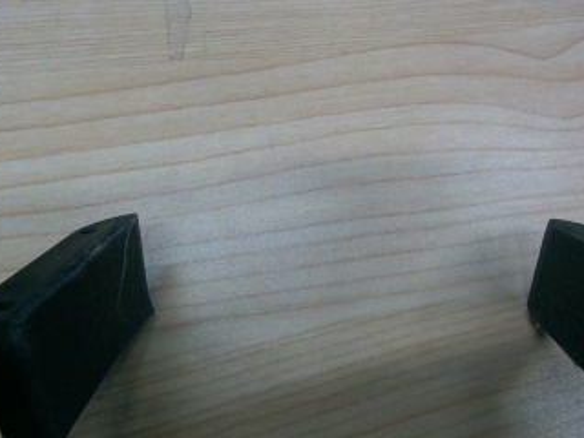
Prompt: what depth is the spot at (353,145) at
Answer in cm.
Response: It's about 11.7 cm away.

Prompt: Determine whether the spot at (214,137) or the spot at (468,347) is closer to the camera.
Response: I'd say the spot at (468,347).

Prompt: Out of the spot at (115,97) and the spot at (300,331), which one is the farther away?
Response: The spot at (115,97), I'd say.

